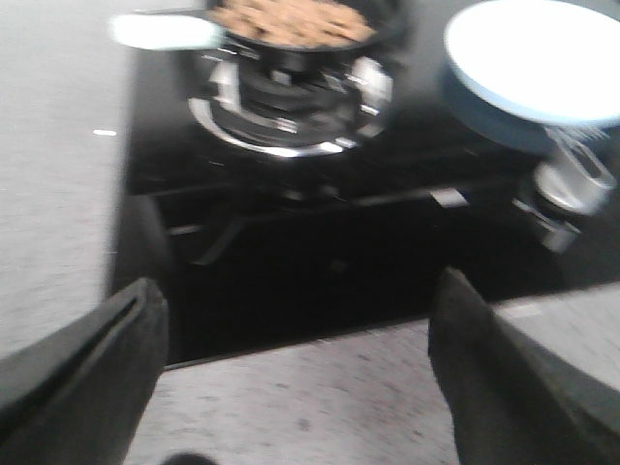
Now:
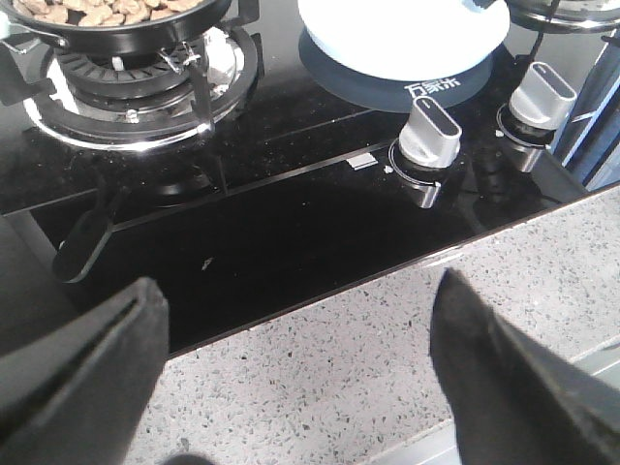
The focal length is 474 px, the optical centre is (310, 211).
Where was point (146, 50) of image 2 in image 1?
[313, 71]
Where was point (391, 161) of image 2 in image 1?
[523, 196]
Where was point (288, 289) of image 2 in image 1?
[410, 299]
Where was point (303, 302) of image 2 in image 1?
[424, 315]
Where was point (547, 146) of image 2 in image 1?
out of view
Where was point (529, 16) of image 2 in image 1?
out of view
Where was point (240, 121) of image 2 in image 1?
[377, 140]
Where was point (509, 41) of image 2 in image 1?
out of view
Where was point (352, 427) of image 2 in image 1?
hidden
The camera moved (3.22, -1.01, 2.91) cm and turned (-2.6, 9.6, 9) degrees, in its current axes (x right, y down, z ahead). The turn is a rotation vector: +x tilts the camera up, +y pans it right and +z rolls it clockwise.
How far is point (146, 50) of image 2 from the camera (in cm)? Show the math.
Match in image 1: (313, 71)
Lens distortion: small
With the camera's turn undone = (313, 71) rotated by (2.6, -9.6, -9) degrees = (208, 52)
Disparity in x = 208 - 146 = 62 px
Pixels from centre = 208 - 310 = -102 px
Depth = (focal length · move right - pixels from centre · move ahead) / disparity = (474 · 3.22 - (-102) · 2.91) / 62 = (1526.28 - (-296.82)) / 62 = 1823.1 / 62 = 29.4 cm
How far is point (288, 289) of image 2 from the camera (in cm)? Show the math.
Match in image 1: (410, 299)
Lens distortion: small
With the camera's turn undone = (410, 299) rotated by (2.6, -9.6, -9) degrees = (339, 265)
Disparity in x = 339 - 288 = 51 px
Pixels from centre = 339 - 310 = 29 px
Depth = (focal length · move right - pixels from centre · move ahead) / disparity = (474 · 3.22 - 29 · 2.91) / 51 = (1526.28 - 84.39) / 51 = 1441.89 / 51 = 28.3 cm
